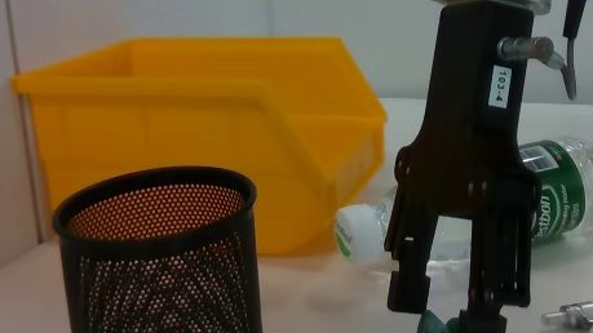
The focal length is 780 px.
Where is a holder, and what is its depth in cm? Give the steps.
Position in the image: (162, 276)
Edge pixels: (63, 274), (257, 264)
Apparent size = sqrt((257 - 63)^2 + (274 - 264)^2) = 194 px
Actual size: about 7.7 cm
Distance from the camera = focal length * actual size / apparent size = 780 * 7.7 / 194 = 31.0 cm
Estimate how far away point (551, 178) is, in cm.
47.2
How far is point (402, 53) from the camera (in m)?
0.870
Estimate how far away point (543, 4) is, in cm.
32.7
